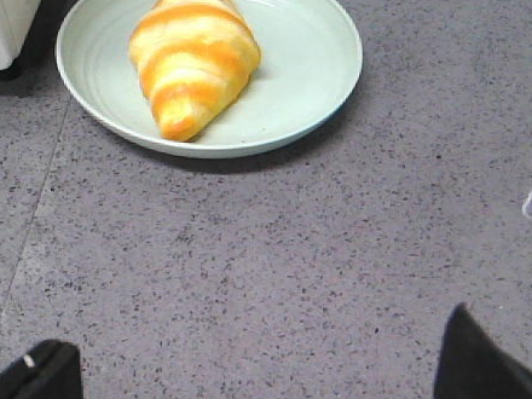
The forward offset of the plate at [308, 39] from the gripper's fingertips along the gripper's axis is 34 cm.
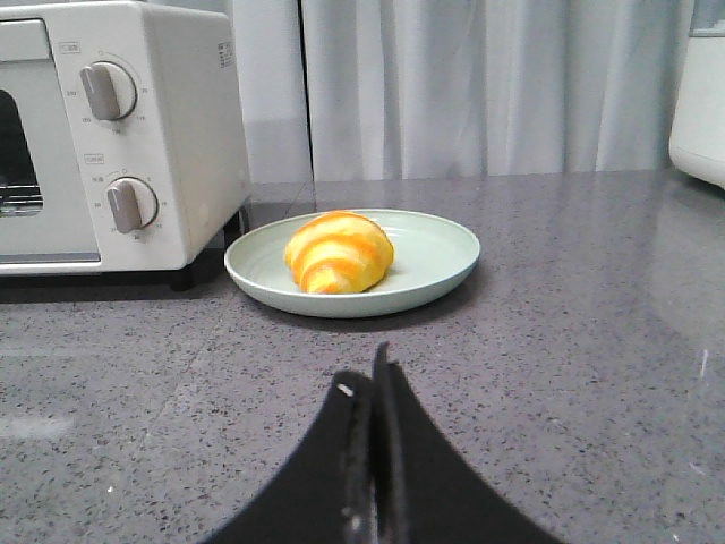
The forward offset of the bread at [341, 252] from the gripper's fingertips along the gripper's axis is 27 cm.
